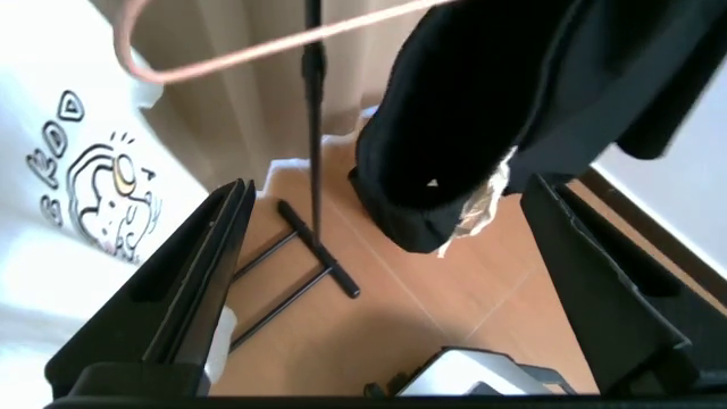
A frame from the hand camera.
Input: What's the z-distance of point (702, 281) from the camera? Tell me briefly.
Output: Approximately 125 cm.
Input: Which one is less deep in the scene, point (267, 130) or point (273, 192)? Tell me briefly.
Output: Point (267, 130) is closer to the camera.
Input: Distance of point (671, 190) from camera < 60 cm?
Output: no
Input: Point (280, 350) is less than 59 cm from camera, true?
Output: no
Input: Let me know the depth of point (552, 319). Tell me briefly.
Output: 121 cm from the camera.
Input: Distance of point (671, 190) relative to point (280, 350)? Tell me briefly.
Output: I'd say 133 cm.
